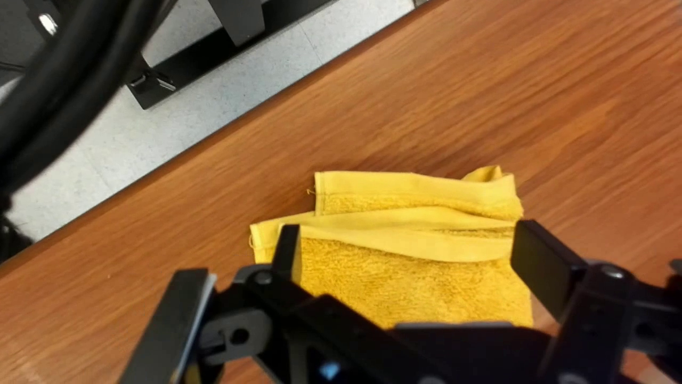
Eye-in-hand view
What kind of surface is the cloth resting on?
It is resting on a brown surface with a wood grain.
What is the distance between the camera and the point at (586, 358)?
7.6 cm.
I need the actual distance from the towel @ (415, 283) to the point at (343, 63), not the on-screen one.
15.0 cm.
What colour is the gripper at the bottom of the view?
Mostly black
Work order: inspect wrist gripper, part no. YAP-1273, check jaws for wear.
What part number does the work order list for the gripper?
YAP-1273
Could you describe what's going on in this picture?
A folded yellow cloth lies on a wooden surface, with the black jaws of a gripper on either side of it. A pale tiled floor and some dark equipment show at the upper left, and a blurry black cable runs down the left edge.
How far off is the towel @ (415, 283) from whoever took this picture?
26.2 cm.
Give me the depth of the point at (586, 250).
28.0 cm.
